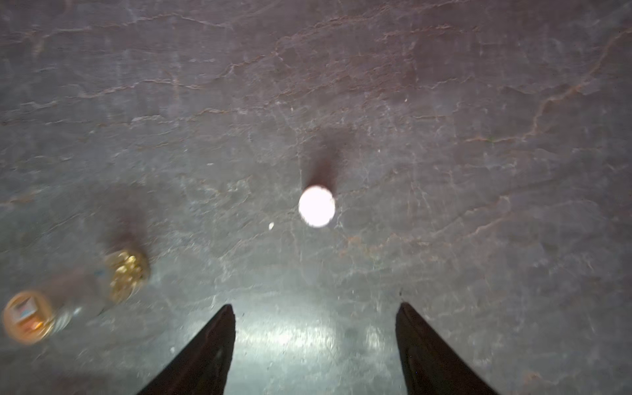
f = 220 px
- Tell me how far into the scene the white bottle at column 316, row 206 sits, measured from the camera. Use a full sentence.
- The range from the camera to the white bottle at column 316, row 206 is 0.189 m.
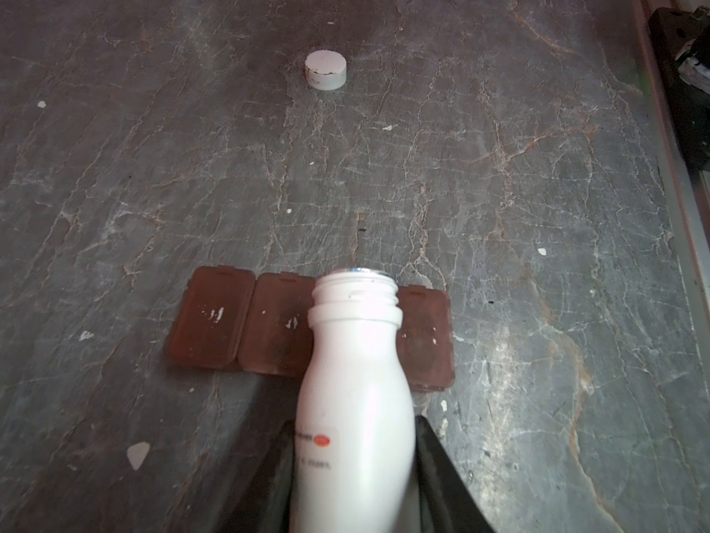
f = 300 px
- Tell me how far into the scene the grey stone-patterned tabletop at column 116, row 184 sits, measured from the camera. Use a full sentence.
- The range from the camera to the grey stone-patterned tabletop at column 116, row 184 is 0.182 m.
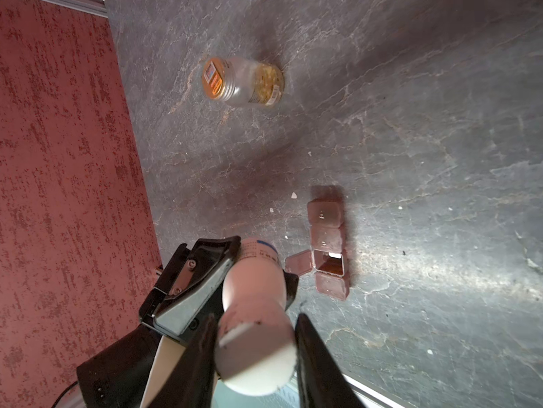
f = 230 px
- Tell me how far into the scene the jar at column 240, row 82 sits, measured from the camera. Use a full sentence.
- The range from the camera to the jar at column 240, row 82 is 0.237 m.
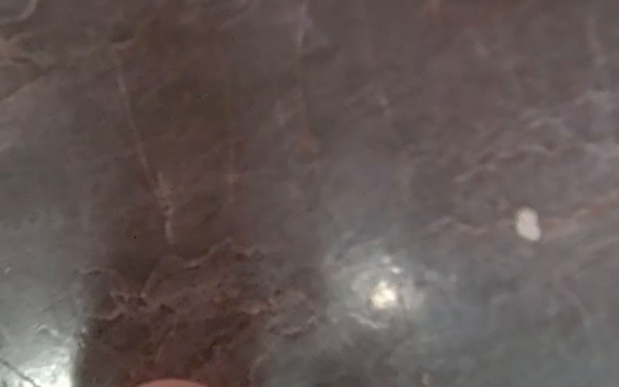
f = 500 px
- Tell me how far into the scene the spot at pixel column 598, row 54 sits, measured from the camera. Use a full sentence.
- The range from the camera to the spot at pixel column 598, row 54 is 0.096 m.
